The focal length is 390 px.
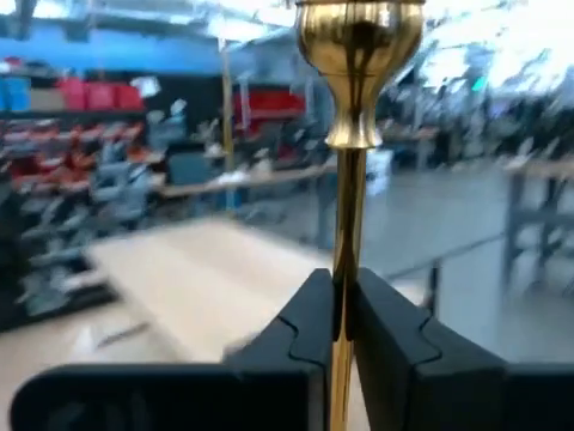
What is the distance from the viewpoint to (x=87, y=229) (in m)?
2.143

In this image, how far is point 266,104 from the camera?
490.9 centimetres

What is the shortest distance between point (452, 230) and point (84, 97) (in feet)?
10.582

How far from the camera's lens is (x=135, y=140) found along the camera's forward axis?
2.218 meters

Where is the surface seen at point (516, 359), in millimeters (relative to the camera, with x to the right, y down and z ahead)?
(1086, 683, 1775)

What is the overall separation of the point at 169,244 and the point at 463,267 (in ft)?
9.105

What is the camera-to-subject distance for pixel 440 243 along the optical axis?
11.107ft

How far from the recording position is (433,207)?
4.543 m

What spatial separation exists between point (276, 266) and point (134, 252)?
202 millimetres

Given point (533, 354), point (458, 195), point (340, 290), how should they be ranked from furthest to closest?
point (458, 195), point (533, 354), point (340, 290)

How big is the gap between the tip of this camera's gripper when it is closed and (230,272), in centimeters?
32.1

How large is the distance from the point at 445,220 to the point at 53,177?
3.497m

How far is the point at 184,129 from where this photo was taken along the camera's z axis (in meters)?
4.460

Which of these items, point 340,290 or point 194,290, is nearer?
point 340,290

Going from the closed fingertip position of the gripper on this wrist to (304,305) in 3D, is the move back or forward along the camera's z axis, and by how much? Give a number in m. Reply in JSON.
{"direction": "back", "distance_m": 0.029}

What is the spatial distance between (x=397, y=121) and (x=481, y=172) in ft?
4.294

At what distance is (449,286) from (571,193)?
114.6 cm

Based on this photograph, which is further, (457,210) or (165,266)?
(457,210)

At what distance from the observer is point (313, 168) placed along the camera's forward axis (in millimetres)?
2875

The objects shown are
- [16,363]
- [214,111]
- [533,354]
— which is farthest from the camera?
[214,111]

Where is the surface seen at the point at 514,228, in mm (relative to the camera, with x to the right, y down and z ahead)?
(1481, 82, 2444)

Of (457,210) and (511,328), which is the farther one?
(457,210)

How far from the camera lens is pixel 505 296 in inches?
93.68

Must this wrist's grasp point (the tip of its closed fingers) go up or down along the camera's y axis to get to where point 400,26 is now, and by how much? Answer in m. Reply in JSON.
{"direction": "up", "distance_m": 0.061}

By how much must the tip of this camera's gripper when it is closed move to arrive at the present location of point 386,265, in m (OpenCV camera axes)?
(0.769, 0.369, 2.889)

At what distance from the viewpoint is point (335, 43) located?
87 mm

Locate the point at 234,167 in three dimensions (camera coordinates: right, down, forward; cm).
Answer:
(-39.1, -36.6, 294.2)
